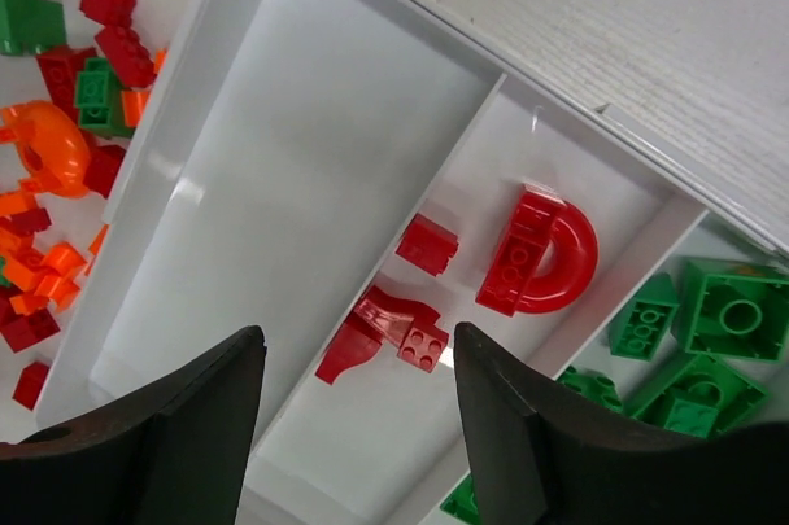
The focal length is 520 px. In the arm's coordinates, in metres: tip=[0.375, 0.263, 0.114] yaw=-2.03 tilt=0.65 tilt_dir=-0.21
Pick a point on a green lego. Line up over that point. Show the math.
Green lego: pixel (735, 303)
Where the gripper would land: (398, 268)
Error right in the image ≈ 0.127 m
Error up in the image ≈ -0.004 m
Image right, in the arm's axes = (cos(yaw), sin(yaw)) = (cos(-2.03), sin(-2.03)) = (-0.443, -0.896)
Image up, in the arm's axes = (-sin(yaw), cos(yaw)) = (0.896, -0.443)
Move = error right · image right + error up · image up = 0.127 · (-0.443, -0.896) + (-0.004) · (0.896, -0.443) = (-0.060, -0.112) m
Target = tip + move = (0.375, 0.263) + (-0.060, -0.112) = (0.315, 0.151) m
Distance to move = √((-0.060)² + (-0.112)²) = 0.127 m
Lined up to begin with (within 0.02 m)? 0.127 ≥ 0.02, so no
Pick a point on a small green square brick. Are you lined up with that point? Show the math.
Small green square brick: pixel (458, 504)
Where the gripper would land: (398, 268)
Error right in the image ≈ 0.030 m
Error up in the image ≈ -0.115 m
Image right, in the arm's axes = (cos(yaw), sin(yaw)) = (cos(-2.03), sin(-2.03)) = (-0.443, -0.896)
Image up, in the arm's axes = (-sin(yaw), cos(yaw)) = (0.896, -0.443)
Move = error right · image right + error up · image up = 0.030 · (-0.443, -0.896) + (-0.115) · (0.896, -0.443) = (-0.116, 0.024) m
Target = tip + move = (0.375, 0.263) + (-0.116, 0.024) = (0.259, 0.287) m
Distance to move = √((-0.116)² + 0.024²) = 0.118 m
Lined up (within 0.02 m)? 0.118 ≥ 0.02, so no
